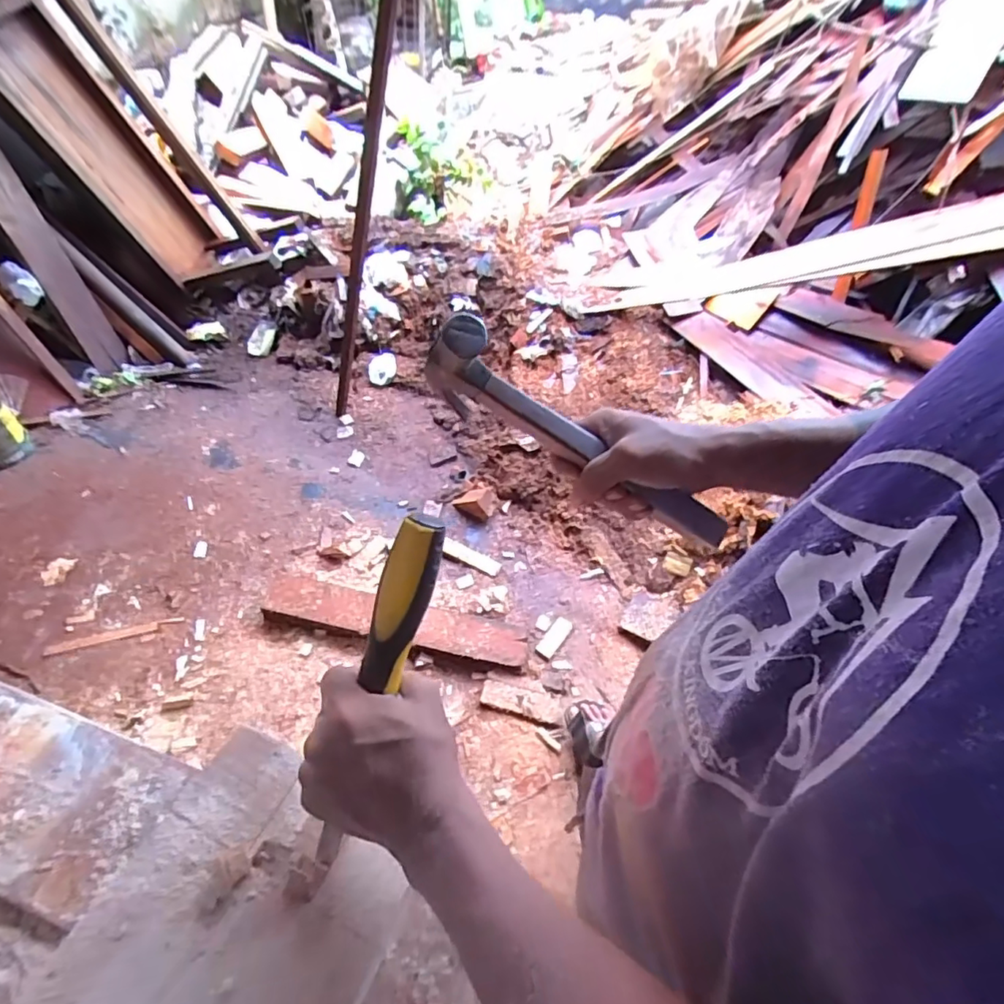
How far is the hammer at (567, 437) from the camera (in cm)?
41.5
